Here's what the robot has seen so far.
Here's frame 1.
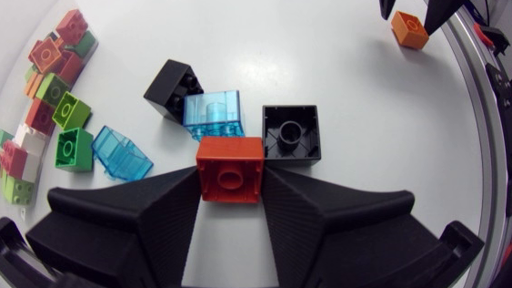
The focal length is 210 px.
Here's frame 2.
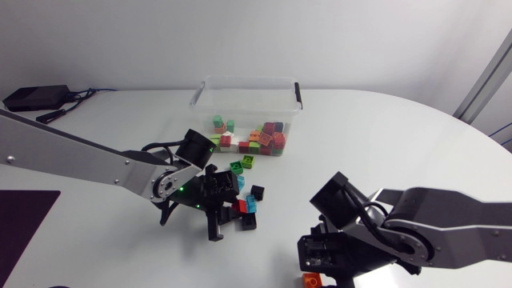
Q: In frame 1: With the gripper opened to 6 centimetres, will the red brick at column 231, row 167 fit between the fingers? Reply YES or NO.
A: YES
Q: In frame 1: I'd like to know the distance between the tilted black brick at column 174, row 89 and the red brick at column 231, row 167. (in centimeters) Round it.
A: 6
